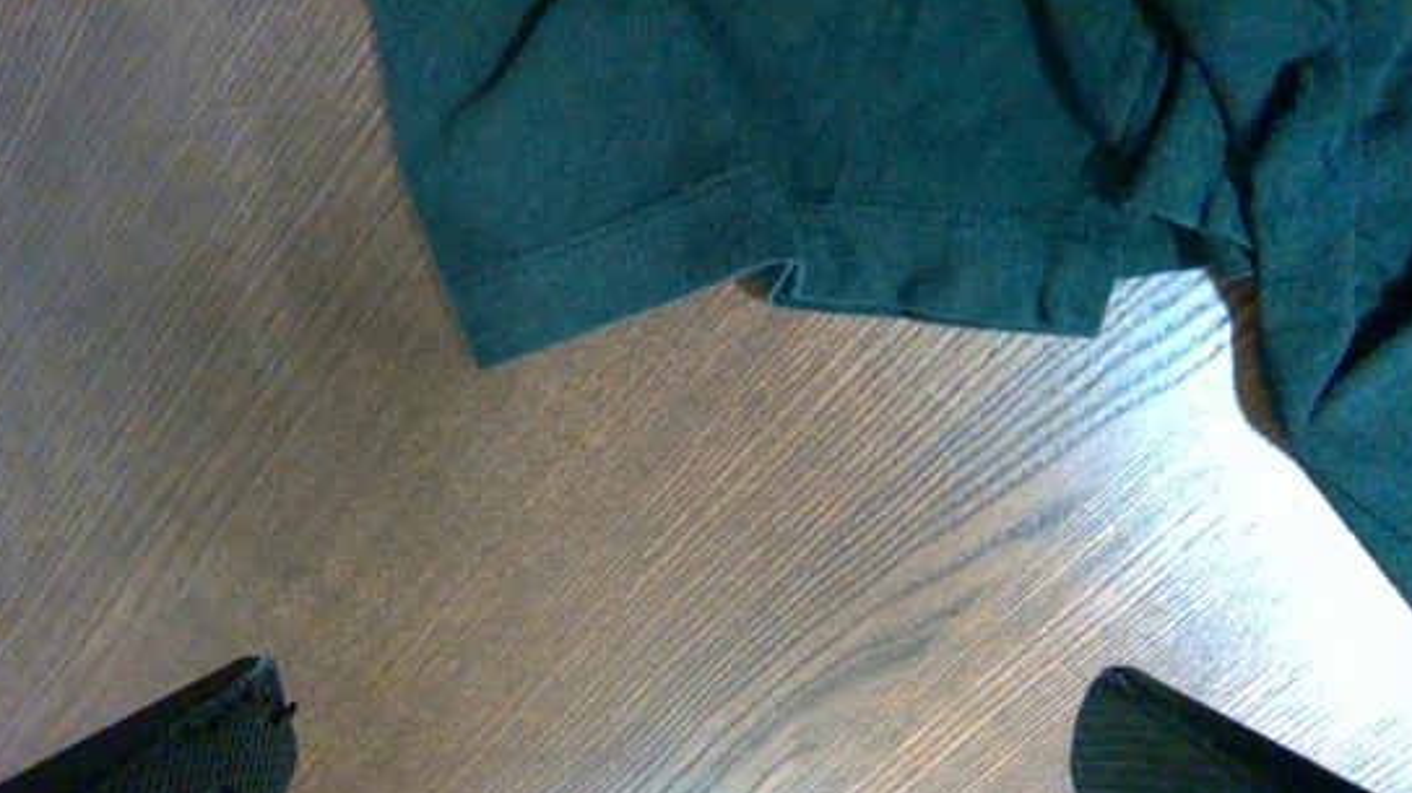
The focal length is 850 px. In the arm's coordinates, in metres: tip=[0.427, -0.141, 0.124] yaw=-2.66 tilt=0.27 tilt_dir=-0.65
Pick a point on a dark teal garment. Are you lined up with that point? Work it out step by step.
Dark teal garment: at (958, 126)
Going straight down, the gripper lands at: (741, 438)
Offset right in the image ≈ 0.050 m
Offset up in the image ≈ 0.078 m
Image right, in the arm's axes = (cos(yaw), sin(yaw)) = (cos(-2.66), sin(-2.66)) = (-0.886, -0.463)
Image up, in the arm's axes = (-sin(yaw), cos(yaw)) = (0.463, -0.886)
Move = offset right × image right + offset up × image up = 0.050 × (-0.886, -0.463) + 0.078 × (0.463, -0.886) = (-0.008, -0.092) m
Goal = tip + move = (0.427, -0.141) + (-0.008, -0.092) = (0.419, -0.233) m
Length of the move = √((-0.008)² + (-0.092)²) = 0.092 m
Lined up (within 0.02 m)? 0.092 ≥ 0.02, so no
